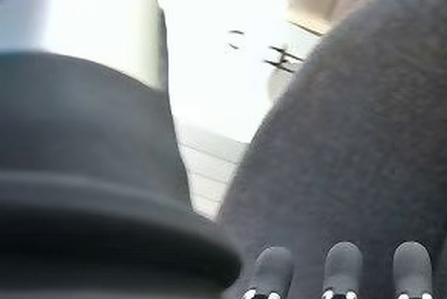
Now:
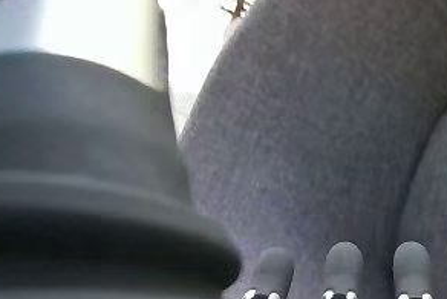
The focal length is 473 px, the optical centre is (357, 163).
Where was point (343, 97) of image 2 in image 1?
[371, 173]
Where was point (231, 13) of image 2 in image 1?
[274, 64]
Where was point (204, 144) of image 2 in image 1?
[238, 220]
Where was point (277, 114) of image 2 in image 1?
[308, 189]
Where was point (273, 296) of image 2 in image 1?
on the gripper
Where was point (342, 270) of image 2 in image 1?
on the gripper
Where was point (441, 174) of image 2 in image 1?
out of view
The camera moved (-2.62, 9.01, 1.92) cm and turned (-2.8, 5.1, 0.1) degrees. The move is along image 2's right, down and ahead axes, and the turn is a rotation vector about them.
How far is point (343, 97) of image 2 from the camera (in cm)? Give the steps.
Match in image 1: (371, 173)
Lens distortion: small
Corrected for the turn = (371, 173) rotated by (2.8, -5.1, -0.1) degrees = (329, 150)
Parallax in y = 150 − 97 = 53 px
Pixels from centre = 150 − 163 = -13 px
Depth = (focal length × move down − pixels from centre × move ahead) ÷ parallax = (473 × 9.01 − (-13) × 1.92) ÷ 53 = (4261.73 − (-24.96)) ÷ 53 = 4286.69 ÷ 53 = 80.9 cm
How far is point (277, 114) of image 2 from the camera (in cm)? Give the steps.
Match in image 1: (308, 189)
Lens distortion: small
Corrected for the turn = (308, 189) rotated by (2.8, -5.1, -0.1) degrees = (265, 166)
Parallax in y = 166 − 114 = 52 px
Pixels from centre = 166 − 163 = 3 px
Depth = (focal length × move down − pixels from centre × move ahead) ÷ parallax = (473 × 9.01 − 3 × 1.92) ÷ 52 = (4261.73 − 5.76) ÷ 52 = 4255.97 ÷ 52 = 81.8 cm
